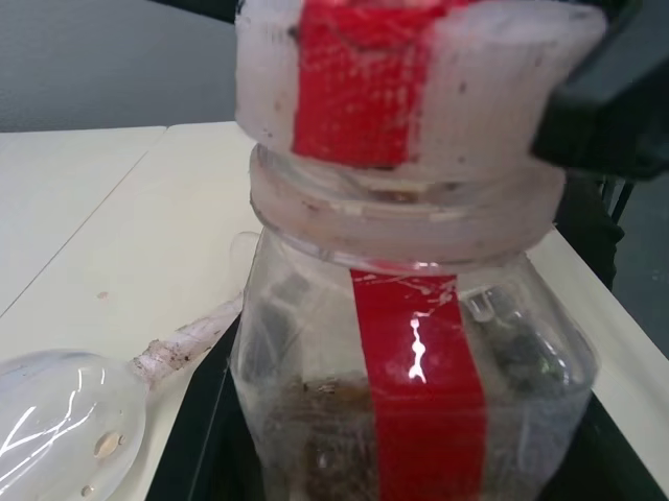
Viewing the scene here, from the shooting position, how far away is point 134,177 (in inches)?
16.80

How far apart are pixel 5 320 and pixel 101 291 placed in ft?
0.20

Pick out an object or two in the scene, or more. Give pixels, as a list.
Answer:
- wine glass (63,424)

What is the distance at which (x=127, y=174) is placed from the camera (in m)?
0.43

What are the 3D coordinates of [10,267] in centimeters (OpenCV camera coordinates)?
(-24.9, 1.1, 31.3)

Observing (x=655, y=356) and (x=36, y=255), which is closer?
(x=655, y=356)

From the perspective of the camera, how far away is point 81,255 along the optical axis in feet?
1.05

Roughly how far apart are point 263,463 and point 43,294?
0.975ft

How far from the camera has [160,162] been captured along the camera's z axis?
455 mm

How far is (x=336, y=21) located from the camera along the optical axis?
0.181 ft

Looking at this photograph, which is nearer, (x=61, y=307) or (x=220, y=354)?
(x=220, y=354)

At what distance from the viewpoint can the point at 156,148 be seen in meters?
0.49

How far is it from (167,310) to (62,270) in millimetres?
108

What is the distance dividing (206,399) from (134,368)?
5.43 inches

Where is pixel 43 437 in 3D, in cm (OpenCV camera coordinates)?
(-10.2, 6.5, 14.3)

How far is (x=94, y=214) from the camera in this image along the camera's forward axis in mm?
370

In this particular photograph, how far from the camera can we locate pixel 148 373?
0.18 meters

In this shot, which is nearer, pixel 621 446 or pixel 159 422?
pixel 621 446
